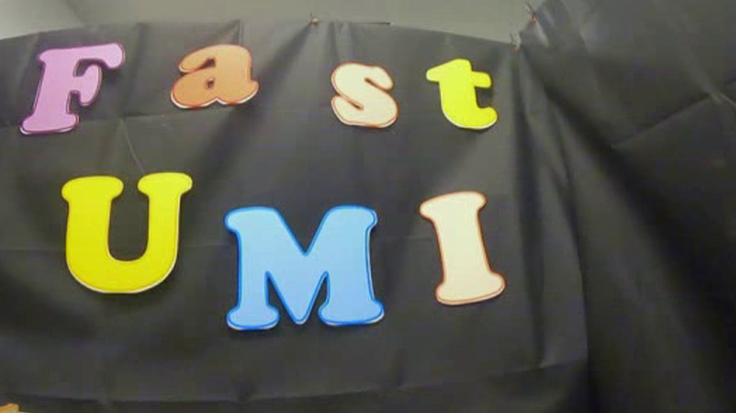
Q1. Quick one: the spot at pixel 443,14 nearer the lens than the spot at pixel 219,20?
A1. nope

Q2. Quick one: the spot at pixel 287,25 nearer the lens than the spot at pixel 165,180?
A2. nope

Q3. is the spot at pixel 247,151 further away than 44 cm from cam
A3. yep

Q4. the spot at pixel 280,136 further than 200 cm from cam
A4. nope

